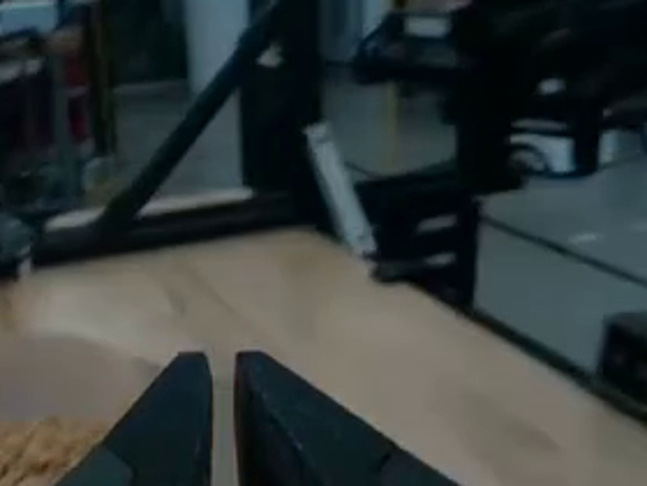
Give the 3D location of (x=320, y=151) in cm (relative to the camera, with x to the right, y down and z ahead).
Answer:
(-0.8, -9.9, 83.4)

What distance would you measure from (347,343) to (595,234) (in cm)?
346.1

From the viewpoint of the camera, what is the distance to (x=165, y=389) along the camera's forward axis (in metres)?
0.088

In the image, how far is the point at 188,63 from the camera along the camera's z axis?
4765mm

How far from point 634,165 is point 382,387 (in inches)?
195.29

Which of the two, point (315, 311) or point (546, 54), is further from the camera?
point (546, 54)

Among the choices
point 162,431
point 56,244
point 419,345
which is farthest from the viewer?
point 56,244

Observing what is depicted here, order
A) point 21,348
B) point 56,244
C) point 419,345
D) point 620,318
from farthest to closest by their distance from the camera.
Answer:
point 56,244, point 419,345, point 620,318, point 21,348

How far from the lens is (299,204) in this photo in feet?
2.894

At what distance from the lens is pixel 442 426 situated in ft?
1.554

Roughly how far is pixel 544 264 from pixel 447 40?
2.654 metres

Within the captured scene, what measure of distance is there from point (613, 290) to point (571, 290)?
149mm

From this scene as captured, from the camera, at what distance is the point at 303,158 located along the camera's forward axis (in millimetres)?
855

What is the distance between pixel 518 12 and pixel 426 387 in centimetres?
53.3

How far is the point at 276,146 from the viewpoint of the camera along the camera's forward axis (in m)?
0.876

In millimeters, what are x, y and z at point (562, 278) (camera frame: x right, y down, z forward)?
(948, 150, 3322)

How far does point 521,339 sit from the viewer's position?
593mm

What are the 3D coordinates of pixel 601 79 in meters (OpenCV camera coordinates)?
(0.283, -0.170, 0.862)

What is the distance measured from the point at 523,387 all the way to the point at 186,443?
0.475 meters

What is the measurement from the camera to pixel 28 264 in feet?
2.416

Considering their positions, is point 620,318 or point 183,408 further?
point 620,318

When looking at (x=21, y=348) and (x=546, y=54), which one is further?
(x=546, y=54)

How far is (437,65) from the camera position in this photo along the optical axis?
0.982 m
